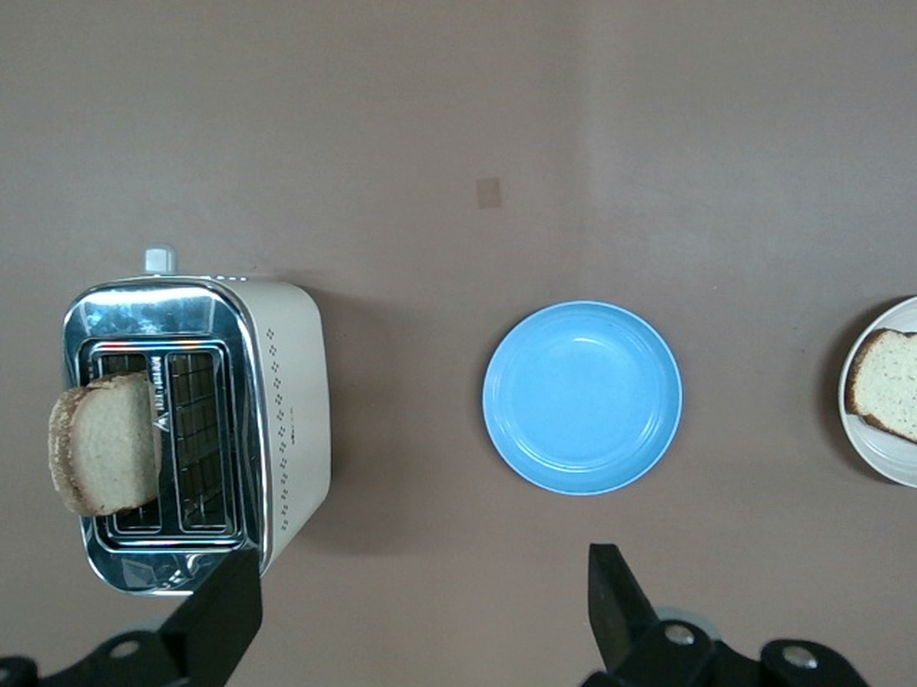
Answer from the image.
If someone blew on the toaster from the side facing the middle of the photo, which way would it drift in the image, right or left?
left
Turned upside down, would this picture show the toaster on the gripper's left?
no
